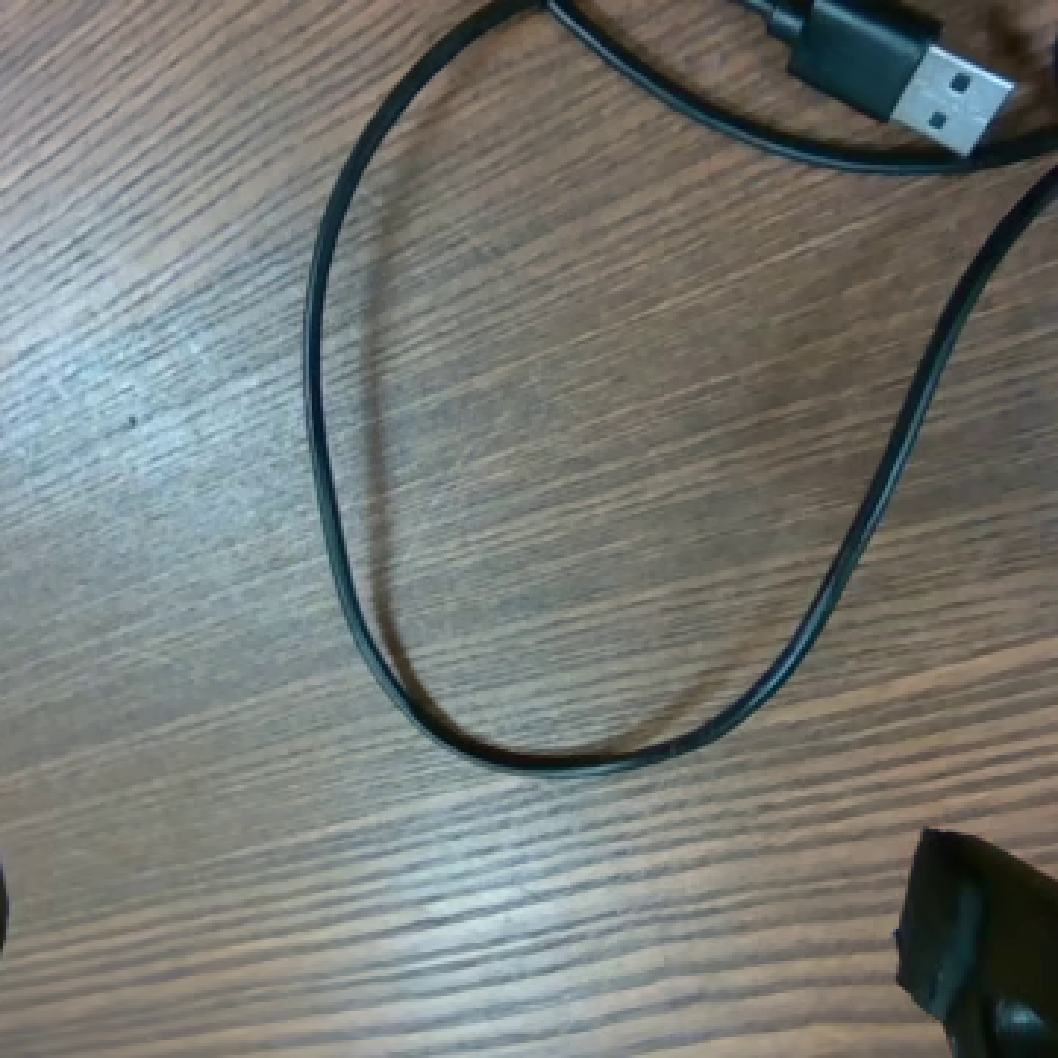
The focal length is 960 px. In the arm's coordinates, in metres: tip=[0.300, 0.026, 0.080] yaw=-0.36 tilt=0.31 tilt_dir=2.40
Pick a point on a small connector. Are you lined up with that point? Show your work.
Small connector: at (871, 60)
Where the gripper would land: (611, 569)
Gap right in the picture: about 0.033 m
Gap up in the picture: about 0.084 m
Picture right, in the arm's axes = (cos(yaw), sin(yaw)) = (cos(-0.36), sin(-0.36)) = (0.936, -0.352)
Picture up, in the arm's axes = (-sin(yaw), cos(yaw)) = (0.352, 0.936)
Move = gap right * picture right + gap up * picture up = 0.033 * (0.936, -0.352) + 0.084 * (0.352, 0.936) = (0.060, 0.067) m
Goal = tip + move = (0.300, 0.026) + (0.060, 0.067) = (0.360, 0.093) m
Distance to move = sqrt(0.060^2 + 0.067^2) = 0.090 m
Lined up (within 0.02 m)? 0.090 >= 0.02, so no
